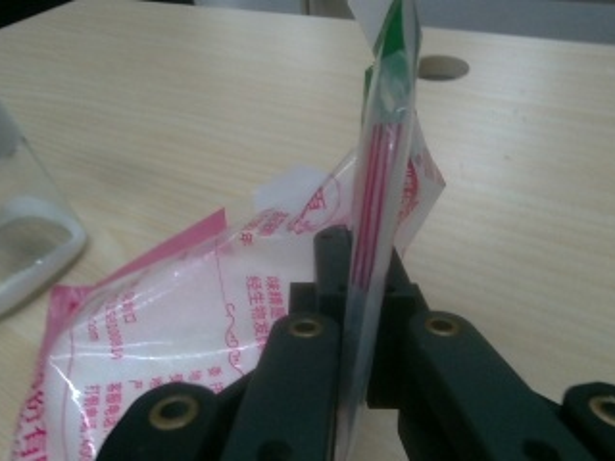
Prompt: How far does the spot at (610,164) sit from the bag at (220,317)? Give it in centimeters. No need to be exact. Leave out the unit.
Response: 23

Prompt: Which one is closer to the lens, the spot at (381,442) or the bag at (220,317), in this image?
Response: spot at (381,442)

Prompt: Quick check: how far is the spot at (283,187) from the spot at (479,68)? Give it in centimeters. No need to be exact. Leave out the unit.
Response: 21

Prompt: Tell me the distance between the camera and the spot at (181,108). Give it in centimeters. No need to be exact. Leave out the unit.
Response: 34

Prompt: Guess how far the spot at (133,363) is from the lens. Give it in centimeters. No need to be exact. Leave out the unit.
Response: 16

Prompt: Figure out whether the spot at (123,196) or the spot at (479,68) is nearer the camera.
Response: spot at (123,196)

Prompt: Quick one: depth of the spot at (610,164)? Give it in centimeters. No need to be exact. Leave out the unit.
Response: 24

